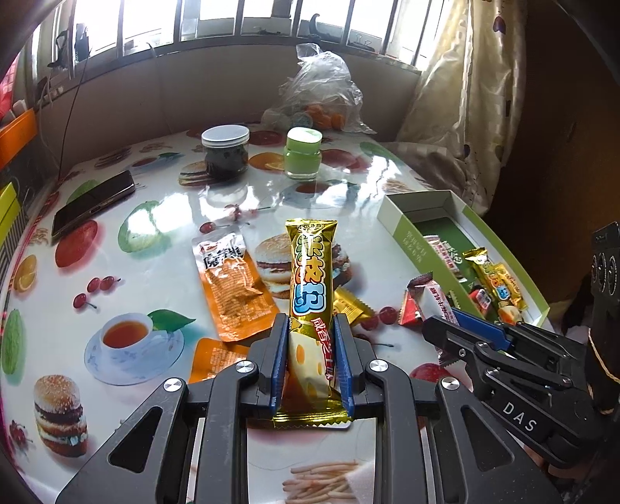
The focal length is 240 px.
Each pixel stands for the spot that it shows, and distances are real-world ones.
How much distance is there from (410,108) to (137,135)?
0.785 meters

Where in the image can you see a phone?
(93, 201)

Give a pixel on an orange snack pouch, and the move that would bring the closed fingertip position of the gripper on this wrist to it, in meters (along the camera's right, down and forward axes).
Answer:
[232,287], offset (-0.064, -0.012, 0.066)

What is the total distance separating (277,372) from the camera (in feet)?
0.256

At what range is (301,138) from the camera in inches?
11.42

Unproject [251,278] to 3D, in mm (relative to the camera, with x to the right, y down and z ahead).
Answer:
(-50, 16, 204)

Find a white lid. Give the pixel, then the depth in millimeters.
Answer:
(225, 135), 282 millimeters

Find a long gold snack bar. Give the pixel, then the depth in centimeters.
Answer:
[312,279], 12.2 centimeters

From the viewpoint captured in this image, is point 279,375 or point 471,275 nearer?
point 279,375

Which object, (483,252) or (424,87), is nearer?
(483,252)

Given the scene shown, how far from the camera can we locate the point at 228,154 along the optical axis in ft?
0.965

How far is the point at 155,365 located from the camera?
147 millimetres

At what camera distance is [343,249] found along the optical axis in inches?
10.00

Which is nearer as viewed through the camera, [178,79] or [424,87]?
[178,79]

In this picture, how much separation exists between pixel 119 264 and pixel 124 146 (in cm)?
37.7

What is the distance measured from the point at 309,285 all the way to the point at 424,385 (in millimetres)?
73

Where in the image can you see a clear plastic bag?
(321, 93)

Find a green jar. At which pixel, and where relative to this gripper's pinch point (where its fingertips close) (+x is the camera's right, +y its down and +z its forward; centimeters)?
(303, 153), offset (-0.6, -17.9, 16.9)

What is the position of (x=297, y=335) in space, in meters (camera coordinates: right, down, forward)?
(-0.005, 0.034, 0.105)

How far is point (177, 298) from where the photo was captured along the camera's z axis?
188 millimetres

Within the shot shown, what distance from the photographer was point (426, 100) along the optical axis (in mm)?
563

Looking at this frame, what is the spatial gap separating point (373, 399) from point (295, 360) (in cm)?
4.3

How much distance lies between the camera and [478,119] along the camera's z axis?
46.1 centimetres
